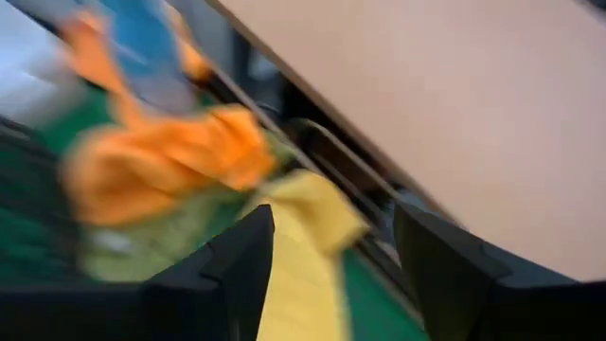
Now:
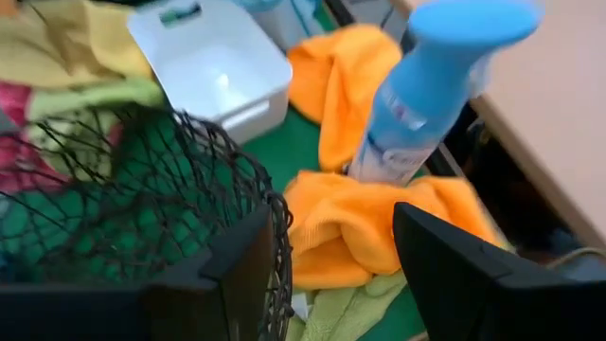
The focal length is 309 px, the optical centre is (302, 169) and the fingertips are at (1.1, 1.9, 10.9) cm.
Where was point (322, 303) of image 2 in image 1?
[137, 233]
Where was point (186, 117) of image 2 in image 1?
out of view
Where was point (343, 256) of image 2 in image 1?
[139, 187]
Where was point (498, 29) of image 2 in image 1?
out of view
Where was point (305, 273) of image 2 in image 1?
[108, 210]
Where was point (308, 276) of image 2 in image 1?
[111, 212]
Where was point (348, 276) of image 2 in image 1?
[149, 202]
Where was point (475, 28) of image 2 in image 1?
out of view
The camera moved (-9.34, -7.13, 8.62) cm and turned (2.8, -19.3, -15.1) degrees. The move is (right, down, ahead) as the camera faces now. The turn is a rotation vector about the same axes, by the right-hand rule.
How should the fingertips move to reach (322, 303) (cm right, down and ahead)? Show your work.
Same point in image 1: (137, 233)
Lens distortion: small
Without the rotation = (137, 233) rotated by (-2.8, 19.3, 15.1) degrees = (241, 213)
Parallax in y = 213 - 303 = -90 px
Pixels from centre = 213 - 169 = 44 px
Depth = (focal length * move down - pixels from centre * move ahead) / parallax = (309 * (-7.13) - 44 * 8.62) / (-90) = (-2203.17 - 379.28) / (-90) = -2582.45 / (-90) = 28.7 cm
Right of the camera = (x - centre x) * depth / focal length = (322 - 302) * 28.7 / 309 = 1.9 cm
Down from the camera = (y - centre y) * depth / focal length = (303 - 169) * 28.7 / 309 = 12.4 cm
From the fingertips = (right, down, depth) - fingertips = (1.9, 12.4, 28.7) - (1.1, 1.9, 10.9) = (0.8, 10.5, 17.8) cm
Between the fingers? no
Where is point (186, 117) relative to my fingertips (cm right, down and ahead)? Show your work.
Same point in image 1: out of view, so can't triangulate
Depth ~ 28.6 cm
Right of the camera = (x - centre x) * depth / focal length = (186 - 302) * 28.6 / 309 = -10.7 cm
Down from the camera = (y - centre y) * depth / focal length = (117 - 169) * 28.6 / 309 = -4.8 cm
From the fingertips = (right, down, depth) - fingertips = (-10.7, -4.8, 28.6) - (1.1, 1.9, 10.9) = (-11.8, -6.7, 17.7) cm
Between the fingers? no
